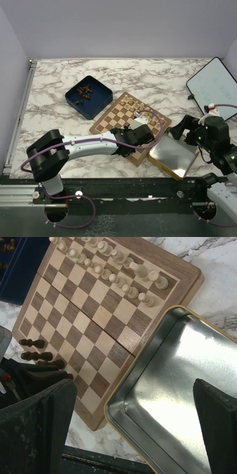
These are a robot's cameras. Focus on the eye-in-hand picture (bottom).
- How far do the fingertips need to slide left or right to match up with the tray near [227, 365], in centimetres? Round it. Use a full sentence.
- For the fingers to line up with the tray near [227, 365], the hand should shift 12 centimetres to the right.
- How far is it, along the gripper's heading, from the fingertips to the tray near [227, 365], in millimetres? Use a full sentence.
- In the pointing direction, the distance still to close between the jaws and the tray near [227, 365] is 85 millimetres.
